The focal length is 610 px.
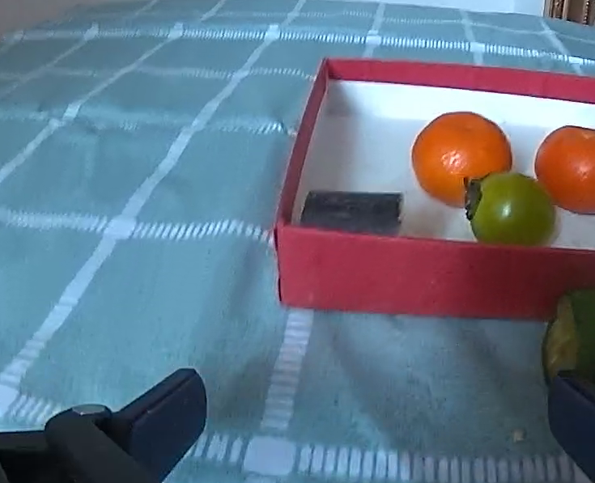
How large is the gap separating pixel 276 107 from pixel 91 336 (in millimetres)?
207

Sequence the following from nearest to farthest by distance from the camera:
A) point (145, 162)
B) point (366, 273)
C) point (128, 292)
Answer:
1. point (366, 273)
2. point (128, 292)
3. point (145, 162)

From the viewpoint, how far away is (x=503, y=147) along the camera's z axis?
24.4 cm

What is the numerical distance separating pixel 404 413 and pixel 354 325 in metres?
0.041

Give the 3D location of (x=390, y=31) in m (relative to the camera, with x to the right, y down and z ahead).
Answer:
(0.083, -0.194, 0.528)

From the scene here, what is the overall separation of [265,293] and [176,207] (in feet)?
0.243

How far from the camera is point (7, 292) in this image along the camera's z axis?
215 mm

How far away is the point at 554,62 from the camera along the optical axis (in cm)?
46.1

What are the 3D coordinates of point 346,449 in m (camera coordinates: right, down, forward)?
(0.012, 0.057, 0.157)

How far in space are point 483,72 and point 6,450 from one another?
318mm

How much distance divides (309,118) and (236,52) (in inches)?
8.66

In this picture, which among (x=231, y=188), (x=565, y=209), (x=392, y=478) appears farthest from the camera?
(x=231, y=188)

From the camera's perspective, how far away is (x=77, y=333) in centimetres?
19.6

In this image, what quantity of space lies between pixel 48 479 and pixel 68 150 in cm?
25.5

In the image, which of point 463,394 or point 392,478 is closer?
point 392,478

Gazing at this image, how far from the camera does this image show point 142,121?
348mm

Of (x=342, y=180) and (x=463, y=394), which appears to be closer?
(x=463, y=394)

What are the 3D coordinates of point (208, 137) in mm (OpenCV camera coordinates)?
(-49, -56, 325)

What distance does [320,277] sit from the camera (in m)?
0.195

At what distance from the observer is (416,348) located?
0.190 meters

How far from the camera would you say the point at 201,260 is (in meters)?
0.231

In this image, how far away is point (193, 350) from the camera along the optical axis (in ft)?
0.625

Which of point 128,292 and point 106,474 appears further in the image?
point 128,292
